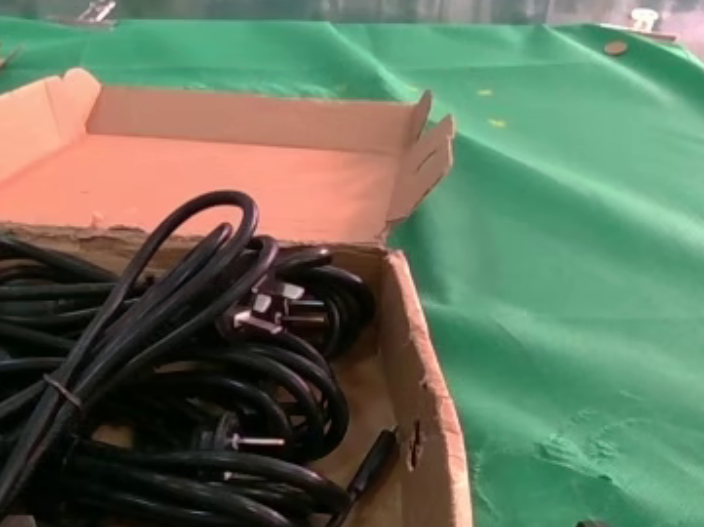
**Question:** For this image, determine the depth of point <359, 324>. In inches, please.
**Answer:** 13.6 in.

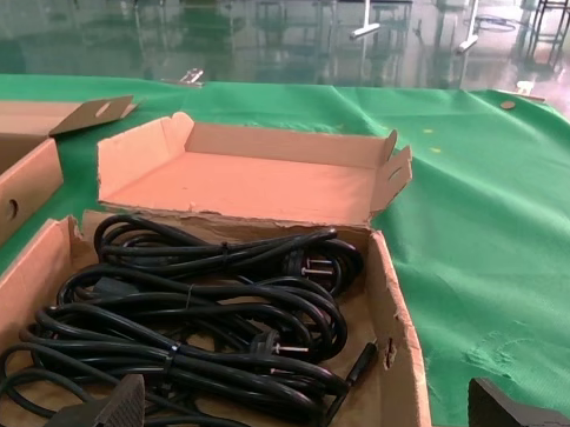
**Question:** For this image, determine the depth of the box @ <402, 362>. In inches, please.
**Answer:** 9.2 in.

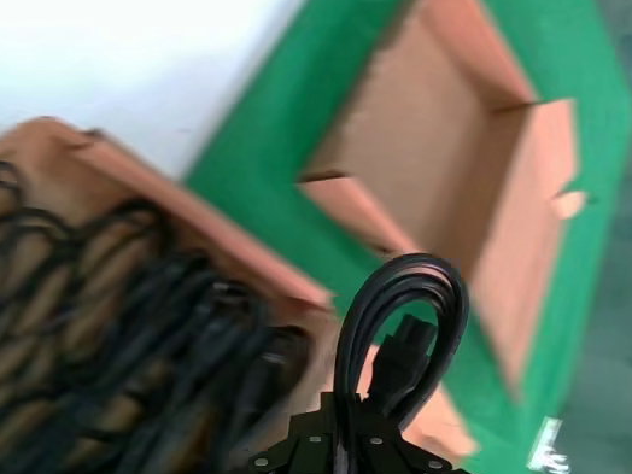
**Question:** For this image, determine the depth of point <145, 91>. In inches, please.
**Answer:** 12.1 in.

